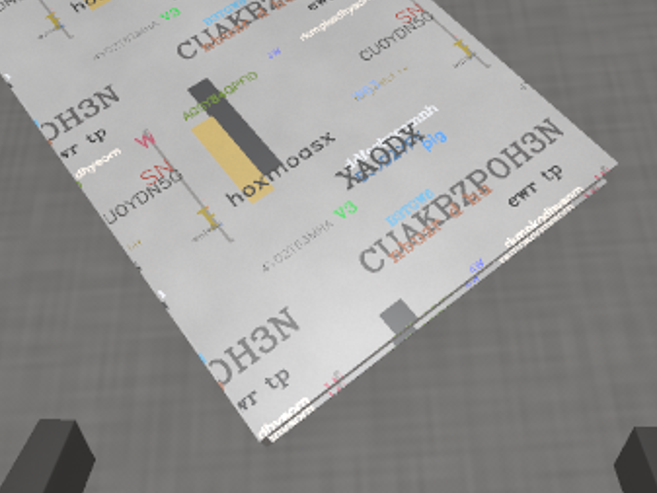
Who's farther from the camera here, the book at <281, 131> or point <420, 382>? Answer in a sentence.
Given the book at <281, 131> and point <420, 382>, the farther one from the lens is the book at <281, 131>.
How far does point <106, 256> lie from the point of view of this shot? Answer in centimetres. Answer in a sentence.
The distance between the lens and point <106, 256> is 22.6 centimeters.
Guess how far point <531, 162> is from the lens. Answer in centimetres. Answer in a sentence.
Looking through the camera, point <531, 162> is about 21.0 centimeters away.
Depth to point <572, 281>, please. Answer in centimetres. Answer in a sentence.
The distance from the camera to point <572, 281> is 20.2 centimeters.
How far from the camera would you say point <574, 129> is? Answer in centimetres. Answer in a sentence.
The camera's distance to point <574, 129> comes out to 21.5 centimeters.
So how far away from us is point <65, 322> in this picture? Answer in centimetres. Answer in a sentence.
The estimated depth of point <65, 322> from the camera is 21.5 centimeters.
